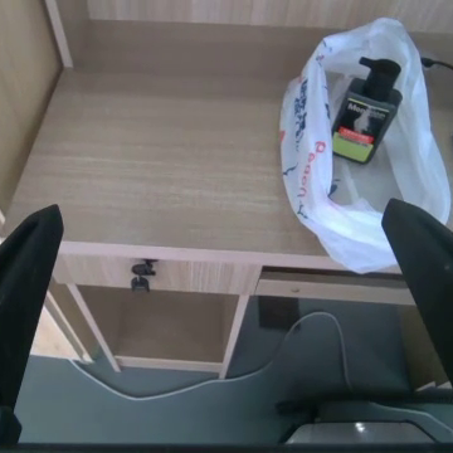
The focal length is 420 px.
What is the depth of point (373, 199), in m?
0.52
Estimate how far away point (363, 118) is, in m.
0.50
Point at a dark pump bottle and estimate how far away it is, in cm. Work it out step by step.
Location: (371, 102)
Edge pixels: (347, 158), (389, 60)
Span in the image = √((389 − 347)² + (158 − 60)²) = 107 px
Physical span ≈ 12.8 cm
Depth = focal length × physical span ÷ span in the image = 420 × 12.8 ÷ 107 = 50.2 cm
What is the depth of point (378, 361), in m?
1.11
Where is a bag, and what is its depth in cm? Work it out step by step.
Location: (404, 175)
Edge pixels: (281, 166), (430, 132)
Span in the image = √((430 − 281)² + (166 − 132)²) = 153 px
Physical span ≈ 17.0 cm
Depth = focal length × physical span ÷ span in the image = 420 × 17.0 ÷ 153 = 46.7 cm
